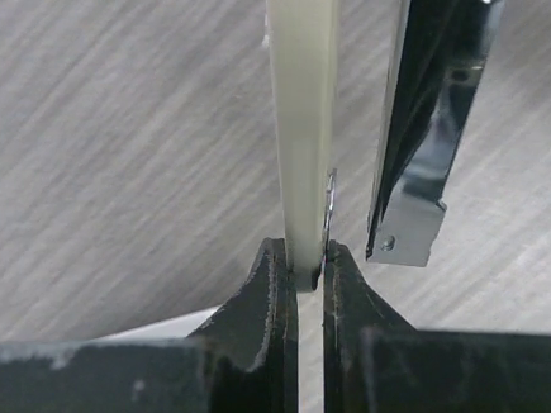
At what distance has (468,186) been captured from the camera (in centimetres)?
20.2

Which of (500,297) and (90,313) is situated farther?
(90,313)

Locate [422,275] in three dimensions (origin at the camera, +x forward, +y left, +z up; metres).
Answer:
(0.211, -0.064, -0.030)

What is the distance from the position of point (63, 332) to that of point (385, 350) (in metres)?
0.25

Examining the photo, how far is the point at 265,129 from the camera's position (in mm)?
219

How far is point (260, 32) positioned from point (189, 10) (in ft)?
0.11

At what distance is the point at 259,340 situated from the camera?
79 millimetres

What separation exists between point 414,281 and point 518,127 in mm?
78

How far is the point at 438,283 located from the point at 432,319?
0.055ft

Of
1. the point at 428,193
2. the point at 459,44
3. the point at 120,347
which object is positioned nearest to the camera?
the point at 120,347

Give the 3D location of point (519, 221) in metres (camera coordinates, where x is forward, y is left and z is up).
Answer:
(0.199, -0.102, -0.006)

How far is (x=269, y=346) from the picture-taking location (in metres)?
0.07

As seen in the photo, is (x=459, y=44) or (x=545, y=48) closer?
(x=459, y=44)

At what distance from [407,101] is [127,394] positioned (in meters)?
0.08

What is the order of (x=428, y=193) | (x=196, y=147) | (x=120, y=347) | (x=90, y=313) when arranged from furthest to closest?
1. (x=90, y=313)
2. (x=196, y=147)
3. (x=428, y=193)
4. (x=120, y=347)

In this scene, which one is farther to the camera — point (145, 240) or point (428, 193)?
point (145, 240)

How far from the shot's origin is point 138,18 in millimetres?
225

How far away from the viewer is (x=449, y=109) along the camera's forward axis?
94 millimetres

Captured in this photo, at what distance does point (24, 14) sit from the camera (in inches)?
9.35

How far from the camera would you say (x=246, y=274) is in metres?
0.23

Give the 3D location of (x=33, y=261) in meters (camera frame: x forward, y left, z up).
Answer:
(0.253, 0.117, -0.027)

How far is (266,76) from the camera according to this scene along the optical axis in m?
0.21

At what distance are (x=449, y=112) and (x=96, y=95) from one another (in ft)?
0.61
